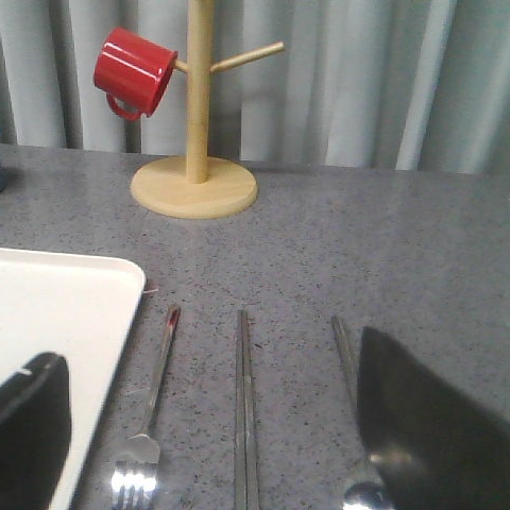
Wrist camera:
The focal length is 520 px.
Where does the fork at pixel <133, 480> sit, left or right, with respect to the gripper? left
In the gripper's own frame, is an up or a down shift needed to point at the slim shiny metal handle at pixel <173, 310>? down
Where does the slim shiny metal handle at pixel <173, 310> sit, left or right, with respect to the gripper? left
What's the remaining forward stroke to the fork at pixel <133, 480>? 0.13 m
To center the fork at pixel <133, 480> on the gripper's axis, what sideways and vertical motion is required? left: 0.05 m, then down: 0.16 m
